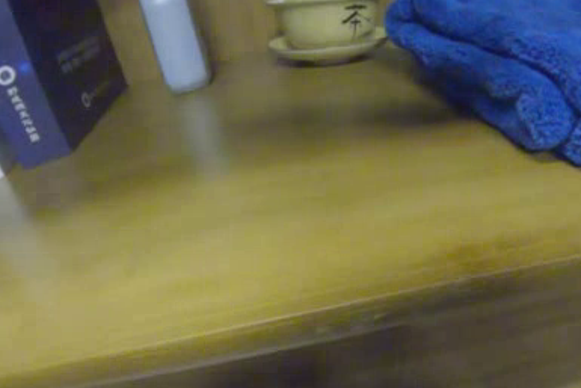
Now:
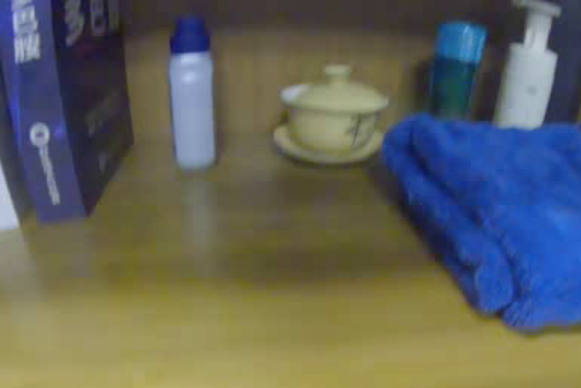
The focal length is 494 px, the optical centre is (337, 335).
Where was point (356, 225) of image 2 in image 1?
[373, 103]
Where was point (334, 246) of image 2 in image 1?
[346, 121]
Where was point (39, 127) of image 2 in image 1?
[4, 69]
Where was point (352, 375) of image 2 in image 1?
[380, 233]
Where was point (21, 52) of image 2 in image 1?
out of view
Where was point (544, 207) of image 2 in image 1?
[580, 32]
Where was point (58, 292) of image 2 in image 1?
[34, 218]
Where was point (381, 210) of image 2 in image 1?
[399, 87]
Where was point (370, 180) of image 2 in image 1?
[382, 66]
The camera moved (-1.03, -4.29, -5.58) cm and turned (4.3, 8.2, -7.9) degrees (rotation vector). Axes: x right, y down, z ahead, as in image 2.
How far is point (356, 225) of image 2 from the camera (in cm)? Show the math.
Match in image 1: (373, 103)
Lens distortion: too large to triangulate
Estimated depth ≈ 29.9 cm
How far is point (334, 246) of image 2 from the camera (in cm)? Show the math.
Match in image 1: (346, 121)
Lens distortion: too large to triangulate
Estimated depth ≈ 27.9 cm
